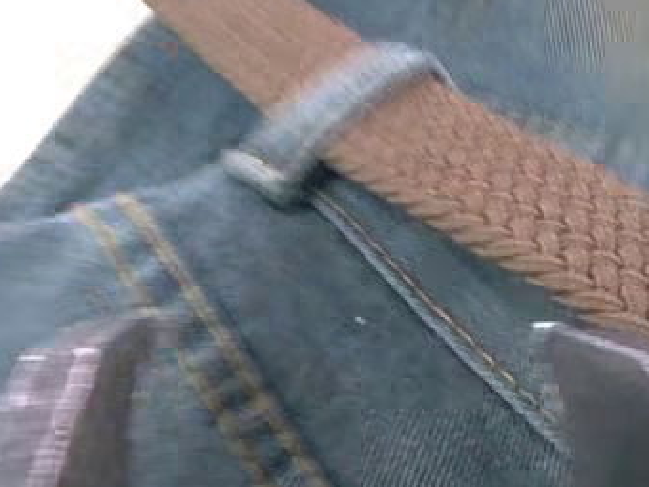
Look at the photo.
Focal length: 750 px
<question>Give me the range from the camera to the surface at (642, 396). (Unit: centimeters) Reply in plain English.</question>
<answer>The camera's distance to the surface at (642, 396) comes out to 8.0 centimeters.</answer>
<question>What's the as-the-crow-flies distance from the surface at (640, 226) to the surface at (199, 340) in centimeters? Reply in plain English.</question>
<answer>As the crow flies, the surface at (640, 226) to the surface at (199, 340) is 7.9 centimeters.</answer>
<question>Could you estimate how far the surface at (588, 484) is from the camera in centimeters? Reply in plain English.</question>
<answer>Relative to the camera, the surface at (588, 484) sits at a depth of 9.4 centimeters.</answer>
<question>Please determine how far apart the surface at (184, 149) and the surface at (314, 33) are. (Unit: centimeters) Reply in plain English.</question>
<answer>A string stretched from the surface at (184, 149) to the surface at (314, 33) would measure 4.1 centimeters.</answer>
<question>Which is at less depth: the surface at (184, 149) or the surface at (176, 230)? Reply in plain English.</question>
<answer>Looking at the surface at (184, 149) and the surface at (176, 230), the camera sits closer to the surface at (176, 230).</answer>
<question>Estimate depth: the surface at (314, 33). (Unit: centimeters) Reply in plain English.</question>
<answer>In camera coordinates, the surface at (314, 33) has a depth of 17.6 centimeters.</answer>
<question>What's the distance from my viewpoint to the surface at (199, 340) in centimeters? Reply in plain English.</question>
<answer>In this image, the depth of the surface at (199, 340) is roughly 13.8 centimeters.</answer>
